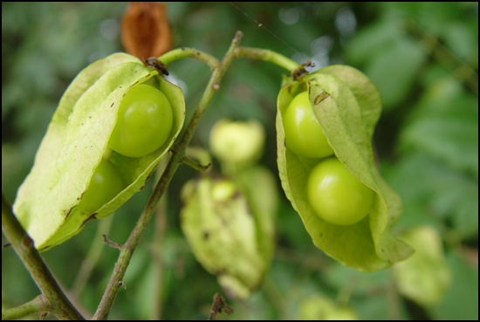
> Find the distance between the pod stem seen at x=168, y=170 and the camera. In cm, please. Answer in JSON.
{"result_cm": 15.6}
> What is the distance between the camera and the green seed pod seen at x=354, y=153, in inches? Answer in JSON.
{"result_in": 6.7}
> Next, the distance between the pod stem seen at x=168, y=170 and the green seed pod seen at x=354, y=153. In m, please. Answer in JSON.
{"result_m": 0.040}
